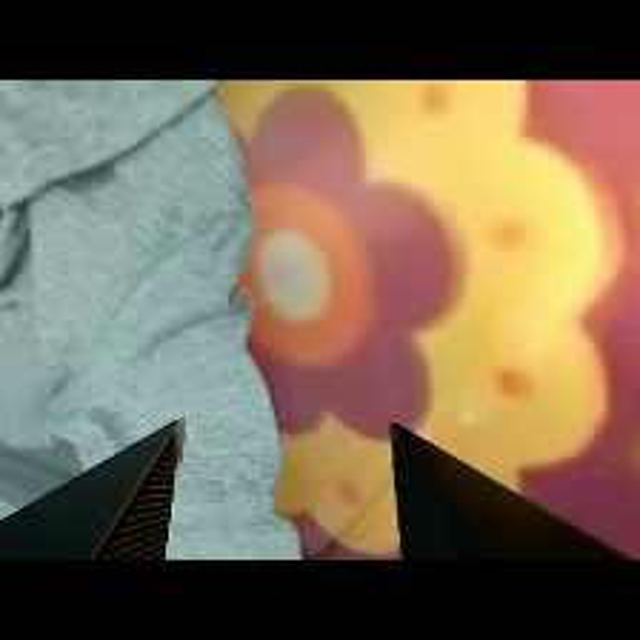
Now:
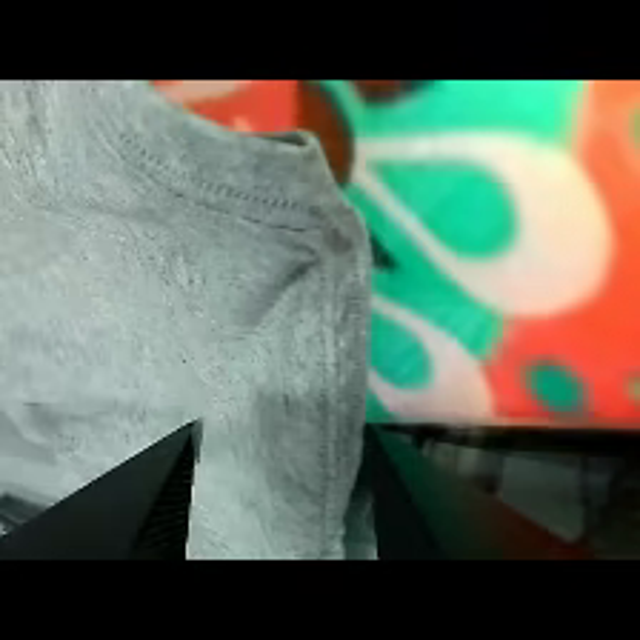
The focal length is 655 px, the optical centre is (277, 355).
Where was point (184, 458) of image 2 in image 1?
on the gripper
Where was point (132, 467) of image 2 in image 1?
on the gripper
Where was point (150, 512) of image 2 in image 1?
on the gripper
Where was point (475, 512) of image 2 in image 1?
on the gripper
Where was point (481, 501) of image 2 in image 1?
on the gripper
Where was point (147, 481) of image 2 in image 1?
on the gripper
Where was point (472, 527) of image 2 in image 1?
on the gripper
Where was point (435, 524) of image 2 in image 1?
on the gripper
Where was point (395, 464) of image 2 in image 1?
on the gripper
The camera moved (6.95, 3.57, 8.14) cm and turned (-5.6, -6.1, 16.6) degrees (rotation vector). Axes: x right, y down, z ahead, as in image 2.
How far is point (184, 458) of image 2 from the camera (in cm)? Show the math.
Same point in image 1: it moves with the camera, so can't triangulate
Depth by eye ≈ 17.6 cm
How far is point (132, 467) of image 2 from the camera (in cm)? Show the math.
Same point in image 1: it moves with the camera, so can't triangulate
Depth by eye ≈ 15.9 cm
